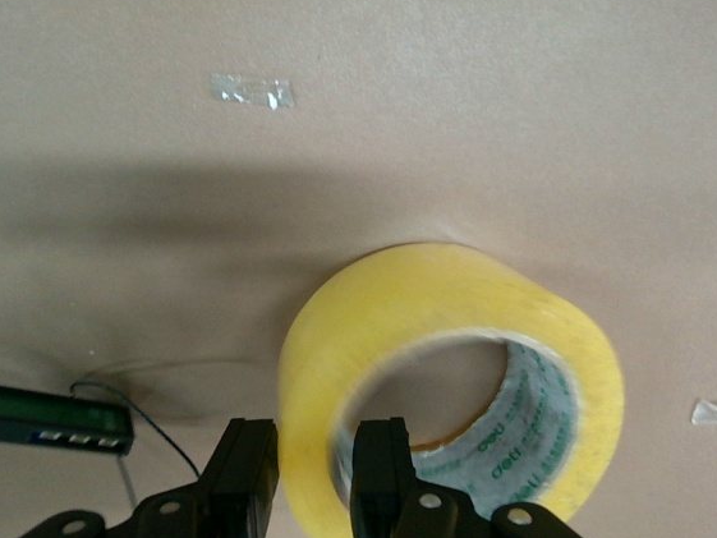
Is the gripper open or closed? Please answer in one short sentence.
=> The gripper is open.
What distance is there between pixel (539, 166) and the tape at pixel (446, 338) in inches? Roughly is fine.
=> Taking depth into account, pixel (539, 166) and the tape at pixel (446, 338) are 3 inches apart.
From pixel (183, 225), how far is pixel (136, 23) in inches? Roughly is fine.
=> Pixel (136, 23) lies at a distance from pixel (183, 225) of about 3 inches.
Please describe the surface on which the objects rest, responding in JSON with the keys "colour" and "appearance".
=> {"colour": "beige", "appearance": "plain and flat, with some shadows"}
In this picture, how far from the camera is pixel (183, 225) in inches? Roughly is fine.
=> Pixel (183, 225) appears at a camera distance of 7 inches.
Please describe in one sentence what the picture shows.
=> The picture shows a large roll of yellowish tape on a plain beige surface, with the black fingers of a gripper in front of it, small pieces of clear film or tape nearby, and part of a dark device with a thin cable at the left.
